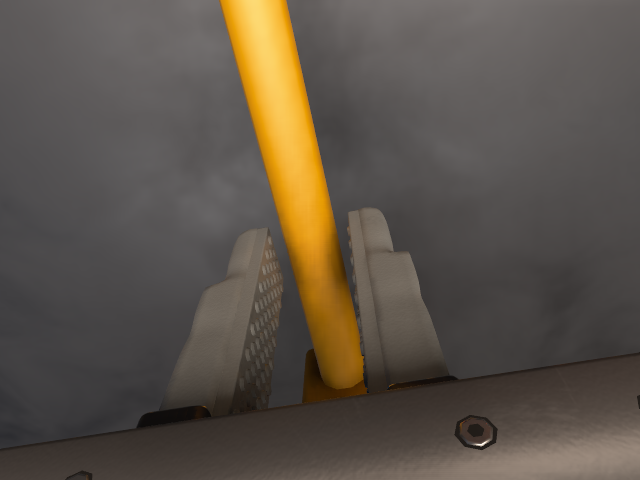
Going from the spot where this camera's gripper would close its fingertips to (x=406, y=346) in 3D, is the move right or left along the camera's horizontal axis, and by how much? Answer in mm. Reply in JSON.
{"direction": "right", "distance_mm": 18}

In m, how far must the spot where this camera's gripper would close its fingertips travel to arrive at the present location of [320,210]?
0.02

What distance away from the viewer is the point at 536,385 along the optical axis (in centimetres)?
6.0

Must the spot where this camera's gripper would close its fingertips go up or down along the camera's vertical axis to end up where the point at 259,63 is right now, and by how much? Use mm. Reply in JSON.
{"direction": "up", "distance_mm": 44}

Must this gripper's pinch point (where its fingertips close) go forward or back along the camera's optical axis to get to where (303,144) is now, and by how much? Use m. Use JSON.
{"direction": "back", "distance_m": 0.026}

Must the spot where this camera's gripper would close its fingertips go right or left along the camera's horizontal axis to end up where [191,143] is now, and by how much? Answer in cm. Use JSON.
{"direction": "left", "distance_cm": 5.4}

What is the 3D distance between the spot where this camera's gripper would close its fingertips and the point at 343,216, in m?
0.07

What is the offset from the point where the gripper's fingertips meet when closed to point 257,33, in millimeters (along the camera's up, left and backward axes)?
(50, 13, 39)

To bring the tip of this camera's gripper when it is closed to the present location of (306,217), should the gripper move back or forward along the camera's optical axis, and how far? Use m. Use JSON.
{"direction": "back", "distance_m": 0.019}

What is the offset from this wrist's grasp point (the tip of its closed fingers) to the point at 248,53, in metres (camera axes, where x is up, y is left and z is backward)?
(0.047, 0.015, 0.037)

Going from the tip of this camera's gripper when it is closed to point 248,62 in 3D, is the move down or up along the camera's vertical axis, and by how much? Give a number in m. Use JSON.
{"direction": "up", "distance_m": 0.045}

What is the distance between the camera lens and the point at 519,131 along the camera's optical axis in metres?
0.20

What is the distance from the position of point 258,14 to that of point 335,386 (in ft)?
0.37

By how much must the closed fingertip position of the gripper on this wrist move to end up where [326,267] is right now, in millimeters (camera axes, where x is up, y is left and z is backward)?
(-6, -4, 12)

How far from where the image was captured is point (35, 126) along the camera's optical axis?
8.06 inches

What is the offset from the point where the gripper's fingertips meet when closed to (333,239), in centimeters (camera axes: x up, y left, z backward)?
(0.2, -0.6, 1.2)

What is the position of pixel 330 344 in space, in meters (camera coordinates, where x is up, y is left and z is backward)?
(-0.033, -0.003, -0.152)

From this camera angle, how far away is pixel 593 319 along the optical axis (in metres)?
0.25
